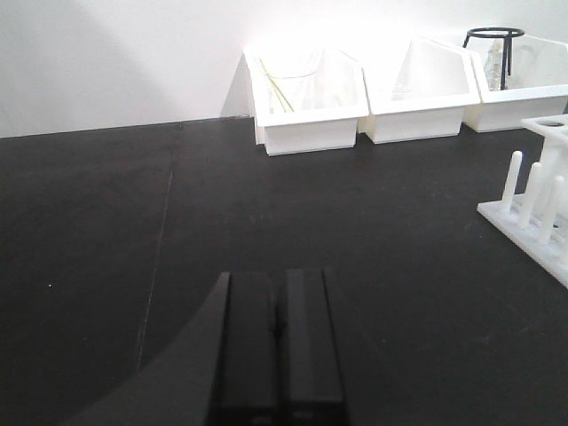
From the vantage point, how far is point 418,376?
0.289m

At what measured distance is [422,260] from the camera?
0.395 m

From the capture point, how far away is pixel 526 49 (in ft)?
2.346

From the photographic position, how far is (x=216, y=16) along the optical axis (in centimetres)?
72.5

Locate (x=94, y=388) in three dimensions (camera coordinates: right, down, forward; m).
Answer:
(-0.122, 0.133, 0.295)

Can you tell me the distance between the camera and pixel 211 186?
554 mm

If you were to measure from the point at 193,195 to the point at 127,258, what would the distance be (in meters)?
0.132

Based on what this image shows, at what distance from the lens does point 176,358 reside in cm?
7.9

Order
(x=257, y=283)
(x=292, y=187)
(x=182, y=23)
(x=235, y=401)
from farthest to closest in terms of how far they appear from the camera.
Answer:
(x=182, y=23) → (x=292, y=187) → (x=257, y=283) → (x=235, y=401)

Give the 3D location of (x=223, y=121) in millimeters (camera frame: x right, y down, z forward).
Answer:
(-92, -129, 785)

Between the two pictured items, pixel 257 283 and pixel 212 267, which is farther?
pixel 212 267

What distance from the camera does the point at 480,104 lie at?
2.036 feet

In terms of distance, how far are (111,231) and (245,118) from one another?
381 mm

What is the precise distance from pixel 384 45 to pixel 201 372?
2.601 ft

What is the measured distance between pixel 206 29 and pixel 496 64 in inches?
18.48

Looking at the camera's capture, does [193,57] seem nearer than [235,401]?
No

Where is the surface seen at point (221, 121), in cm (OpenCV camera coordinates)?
(-9.6, -12.9, 78.6)

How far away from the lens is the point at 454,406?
0.879 feet

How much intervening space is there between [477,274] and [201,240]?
262mm

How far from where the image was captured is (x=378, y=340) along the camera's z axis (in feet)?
1.042

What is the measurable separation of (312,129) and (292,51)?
220 mm

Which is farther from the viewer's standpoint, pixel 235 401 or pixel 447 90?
pixel 447 90

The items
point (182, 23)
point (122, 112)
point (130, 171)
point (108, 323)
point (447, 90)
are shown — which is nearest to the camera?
point (108, 323)
